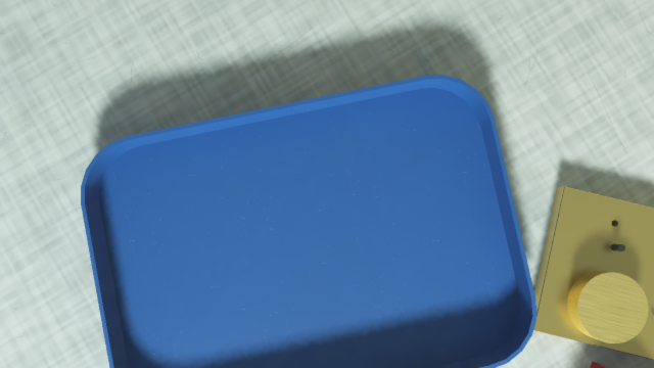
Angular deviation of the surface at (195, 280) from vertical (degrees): 90
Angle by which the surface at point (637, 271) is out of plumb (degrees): 90
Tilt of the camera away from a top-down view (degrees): 4
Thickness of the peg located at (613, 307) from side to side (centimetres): 4.8
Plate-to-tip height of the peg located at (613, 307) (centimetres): 1.9
